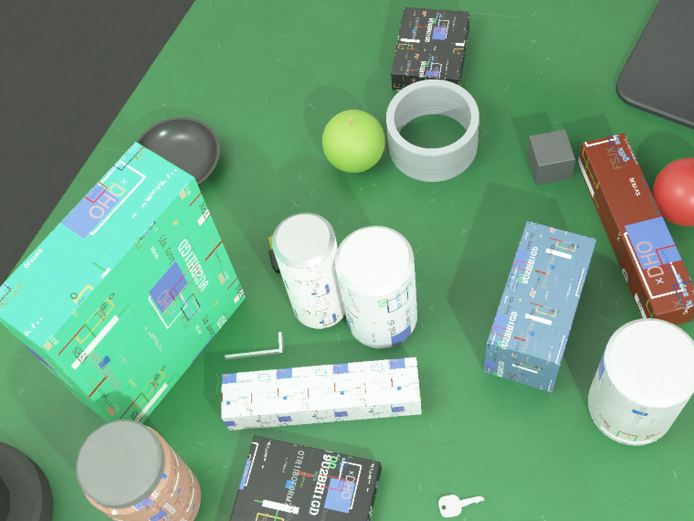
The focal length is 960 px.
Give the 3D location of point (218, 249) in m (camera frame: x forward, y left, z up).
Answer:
(0.831, 0.111, 0.009)

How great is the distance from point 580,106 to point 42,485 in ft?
2.096

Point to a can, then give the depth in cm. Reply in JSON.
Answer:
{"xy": [644, 381], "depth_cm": 74.1}

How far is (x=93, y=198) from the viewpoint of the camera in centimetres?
73.5

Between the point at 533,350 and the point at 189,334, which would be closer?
the point at 533,350

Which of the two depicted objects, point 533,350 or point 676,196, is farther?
point 676,196

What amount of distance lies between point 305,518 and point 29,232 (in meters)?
1.165

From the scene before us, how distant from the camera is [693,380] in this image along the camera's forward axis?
0.738m

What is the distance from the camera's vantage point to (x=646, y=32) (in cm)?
102.0

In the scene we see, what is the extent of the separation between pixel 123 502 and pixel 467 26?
603 mm

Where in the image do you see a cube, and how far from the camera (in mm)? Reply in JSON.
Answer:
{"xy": [550, 157], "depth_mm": 928}

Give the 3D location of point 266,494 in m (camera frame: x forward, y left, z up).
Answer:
(0.816, 0.069, -0.198)

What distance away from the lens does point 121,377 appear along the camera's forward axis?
2.627 feet

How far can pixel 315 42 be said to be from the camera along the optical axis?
42.00 inches

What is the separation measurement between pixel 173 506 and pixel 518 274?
0.349 m

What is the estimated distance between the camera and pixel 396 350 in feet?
2.918

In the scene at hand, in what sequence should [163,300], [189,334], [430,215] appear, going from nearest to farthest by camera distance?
[163,300] < [189,334] < [430,215]

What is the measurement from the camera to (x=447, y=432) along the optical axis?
84.9cm

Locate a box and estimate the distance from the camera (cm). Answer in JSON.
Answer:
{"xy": [538, 305], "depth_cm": 82.0}

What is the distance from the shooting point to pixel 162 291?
2.573 ft
